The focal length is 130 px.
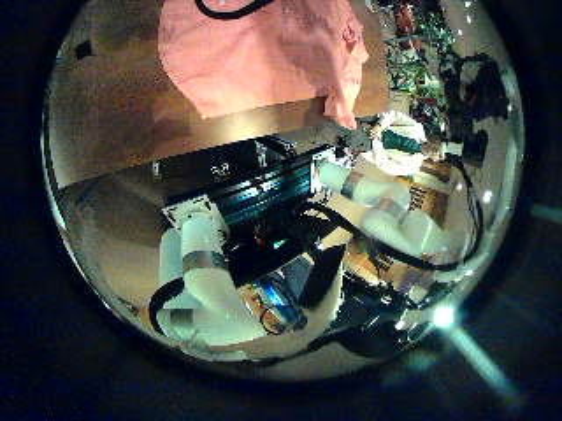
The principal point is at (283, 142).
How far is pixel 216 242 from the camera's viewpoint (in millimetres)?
230

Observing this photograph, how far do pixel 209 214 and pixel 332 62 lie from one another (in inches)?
21.56

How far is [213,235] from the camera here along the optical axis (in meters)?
0.24

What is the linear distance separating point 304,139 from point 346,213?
2166 millimetres

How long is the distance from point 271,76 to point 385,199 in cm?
40.7

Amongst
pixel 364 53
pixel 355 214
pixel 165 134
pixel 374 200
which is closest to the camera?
pixel 165 134

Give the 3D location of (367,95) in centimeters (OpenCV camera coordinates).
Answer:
(36.4, -20.0, 49.1)

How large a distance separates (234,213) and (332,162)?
0.39 m

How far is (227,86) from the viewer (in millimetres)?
224

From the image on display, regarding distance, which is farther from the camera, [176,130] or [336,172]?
[336,172]

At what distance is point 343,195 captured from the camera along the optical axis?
1.259ft

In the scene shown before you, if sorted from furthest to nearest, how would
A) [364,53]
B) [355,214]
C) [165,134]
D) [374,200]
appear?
[355,214], [364,53], [374,200], [165,134]

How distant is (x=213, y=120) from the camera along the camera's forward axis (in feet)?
0.74

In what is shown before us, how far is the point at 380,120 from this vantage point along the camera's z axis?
958mm

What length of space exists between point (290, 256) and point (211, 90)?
43.2 centimetres

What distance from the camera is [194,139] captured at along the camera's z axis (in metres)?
0.21

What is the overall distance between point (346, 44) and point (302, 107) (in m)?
0.29

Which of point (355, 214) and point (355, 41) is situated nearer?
point (355, 41)

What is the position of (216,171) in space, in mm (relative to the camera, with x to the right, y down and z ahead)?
(-185, 81, 344)

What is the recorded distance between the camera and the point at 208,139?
0.23 m

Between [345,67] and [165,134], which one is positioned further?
[345,67]

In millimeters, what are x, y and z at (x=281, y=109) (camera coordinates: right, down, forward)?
(-3, -74, 297)

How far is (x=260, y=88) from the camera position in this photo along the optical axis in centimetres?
25.8
